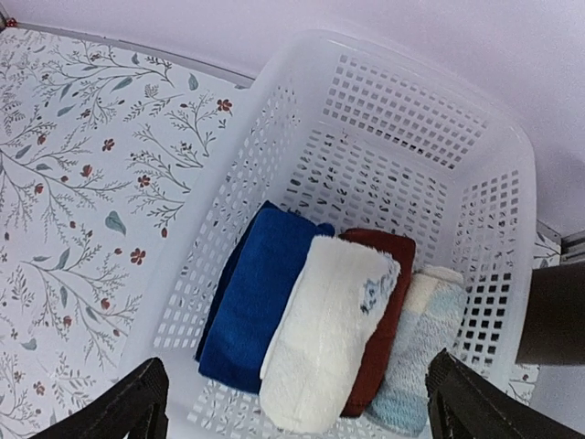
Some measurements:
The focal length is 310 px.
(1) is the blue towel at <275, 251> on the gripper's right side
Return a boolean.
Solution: false
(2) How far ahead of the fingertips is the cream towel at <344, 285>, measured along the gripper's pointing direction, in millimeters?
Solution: approximately 91 mm
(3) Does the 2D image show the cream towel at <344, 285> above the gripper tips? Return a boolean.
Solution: true
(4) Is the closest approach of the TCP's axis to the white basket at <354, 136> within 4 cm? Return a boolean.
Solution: false
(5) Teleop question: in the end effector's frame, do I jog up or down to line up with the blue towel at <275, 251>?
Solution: down
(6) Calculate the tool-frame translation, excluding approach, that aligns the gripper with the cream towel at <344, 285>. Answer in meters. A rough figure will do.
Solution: 0.03 m to the right, then 0.03 m down
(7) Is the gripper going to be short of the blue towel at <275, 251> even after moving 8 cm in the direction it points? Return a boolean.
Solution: true
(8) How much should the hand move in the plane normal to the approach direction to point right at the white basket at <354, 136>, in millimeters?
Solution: 67 mm to the right, then 26 mm up
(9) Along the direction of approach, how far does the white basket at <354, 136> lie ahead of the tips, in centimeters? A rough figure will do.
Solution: approximately 28 cm
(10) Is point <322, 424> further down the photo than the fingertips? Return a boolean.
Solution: true
